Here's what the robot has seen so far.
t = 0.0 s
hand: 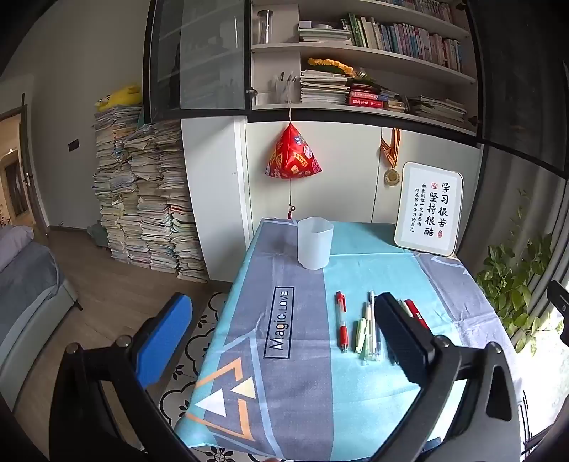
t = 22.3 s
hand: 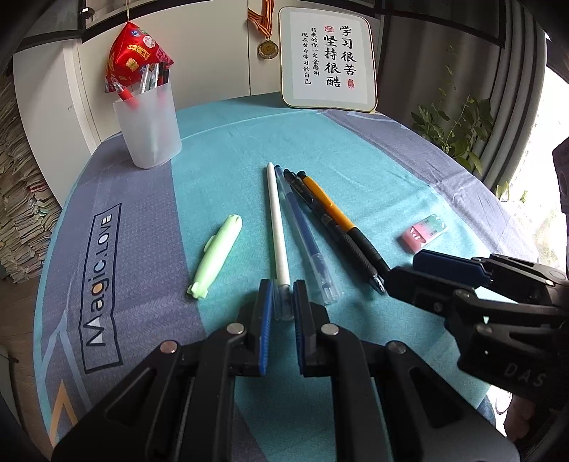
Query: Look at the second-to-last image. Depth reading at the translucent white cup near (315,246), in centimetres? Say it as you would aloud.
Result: forty-four centimetres
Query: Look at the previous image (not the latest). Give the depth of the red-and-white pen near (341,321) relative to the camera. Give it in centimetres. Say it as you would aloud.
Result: thirty-four centimetres
